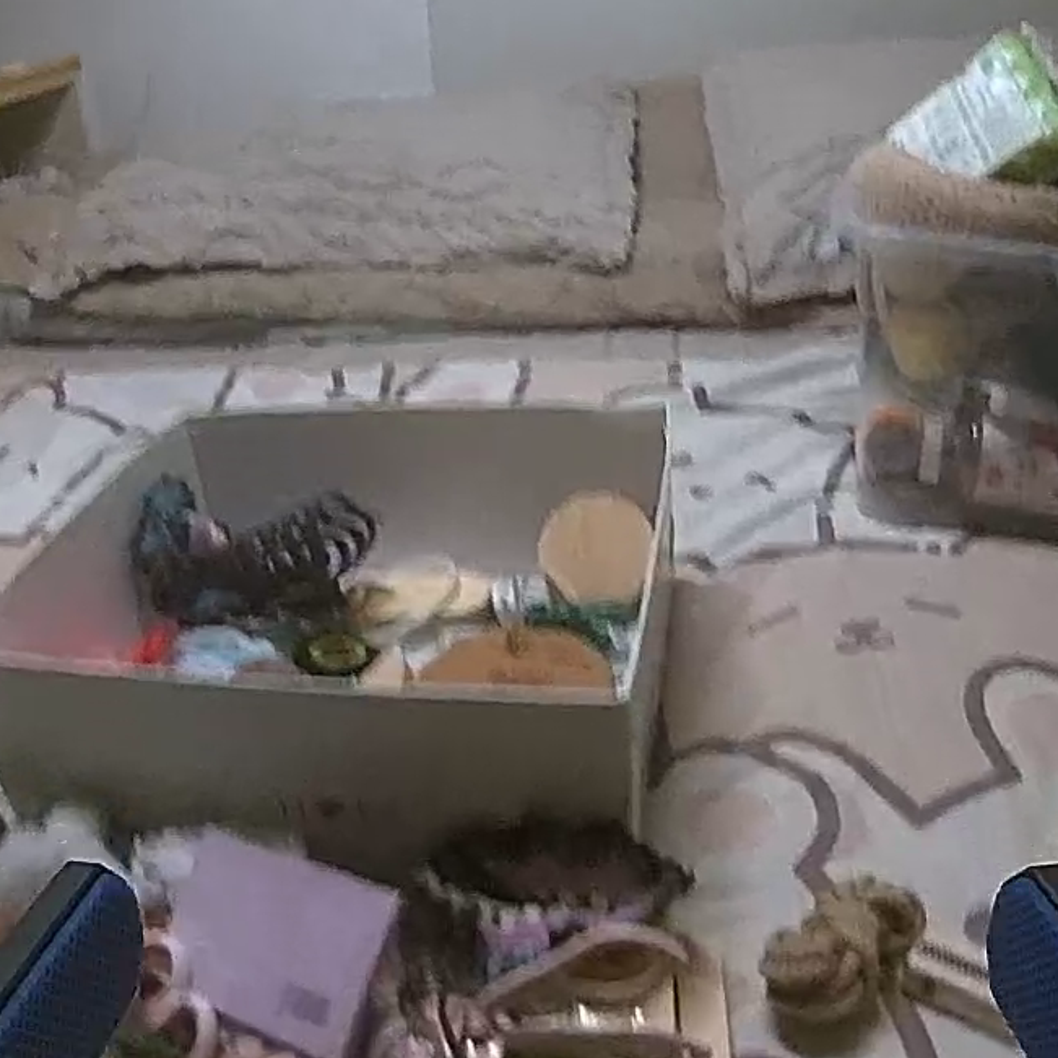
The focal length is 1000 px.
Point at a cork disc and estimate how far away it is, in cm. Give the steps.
Position in the image: (592, 546)
Edge pixels: (538, 549), (652, 549)
Span in the image = 652 − 538 = 114 px
Real span ≈ 6.4 cm
Distance from the camera = focal length × real span / span in the image = 1000 × 6.4 / 114 = 56.1 cm
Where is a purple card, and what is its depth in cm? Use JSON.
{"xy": [285, 936], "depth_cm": 33.1}
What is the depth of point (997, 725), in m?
0.475
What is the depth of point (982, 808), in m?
0.426
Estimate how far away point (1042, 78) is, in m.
0.505
